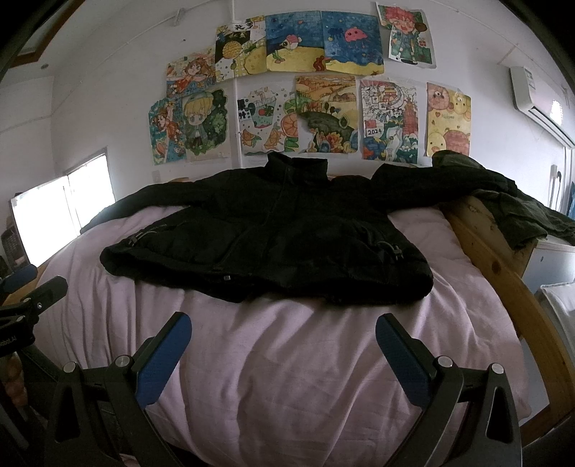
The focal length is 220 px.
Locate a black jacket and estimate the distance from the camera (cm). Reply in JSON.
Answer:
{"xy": [273, 237], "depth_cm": 34.7}

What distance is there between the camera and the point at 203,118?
89.1 centimetres

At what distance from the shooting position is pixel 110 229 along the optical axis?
437 millimetres

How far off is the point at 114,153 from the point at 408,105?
1.71m

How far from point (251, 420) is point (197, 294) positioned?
163 mm

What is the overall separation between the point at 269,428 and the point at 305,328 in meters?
0.11

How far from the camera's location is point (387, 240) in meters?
0.29

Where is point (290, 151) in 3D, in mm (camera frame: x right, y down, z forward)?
(24, -432, 921)

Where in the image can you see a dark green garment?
(514, 212)

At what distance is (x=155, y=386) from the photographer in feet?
0.21

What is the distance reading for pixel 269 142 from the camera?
0.91 metres

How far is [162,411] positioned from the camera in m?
0.15

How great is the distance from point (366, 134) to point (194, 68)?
0.89m

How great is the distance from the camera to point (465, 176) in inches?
16.40

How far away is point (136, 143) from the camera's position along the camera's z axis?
1001 millimetres

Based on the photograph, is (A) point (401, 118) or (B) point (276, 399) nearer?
(B) point (276, 399)

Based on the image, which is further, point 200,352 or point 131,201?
point 131,201

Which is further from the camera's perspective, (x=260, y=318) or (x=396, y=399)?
(x=260, y=318)

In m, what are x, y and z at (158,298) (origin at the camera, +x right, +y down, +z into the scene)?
(-0.167, 0.065, 0.255)

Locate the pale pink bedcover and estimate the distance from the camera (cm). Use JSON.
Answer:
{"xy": [288, 359], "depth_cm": 19.5}
